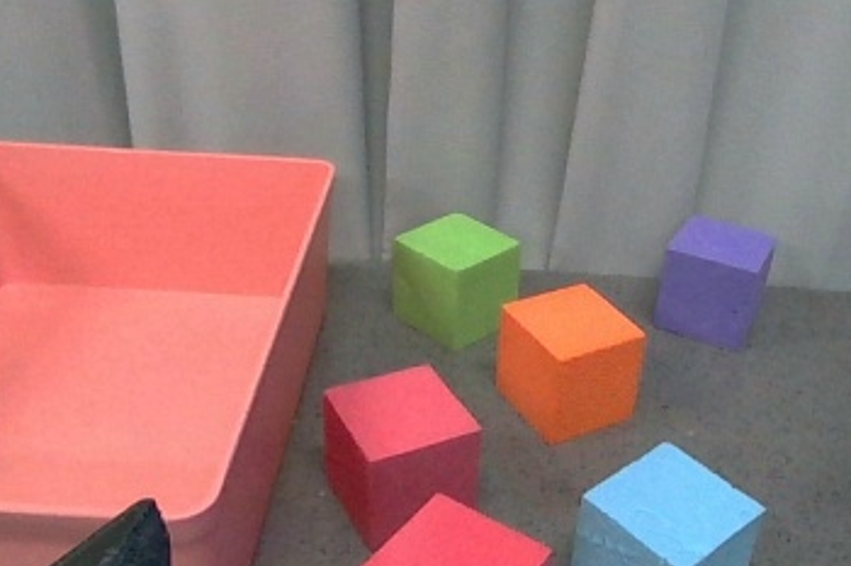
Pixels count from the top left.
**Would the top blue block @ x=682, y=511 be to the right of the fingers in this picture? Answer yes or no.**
yes

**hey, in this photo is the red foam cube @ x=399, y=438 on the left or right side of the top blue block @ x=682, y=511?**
left

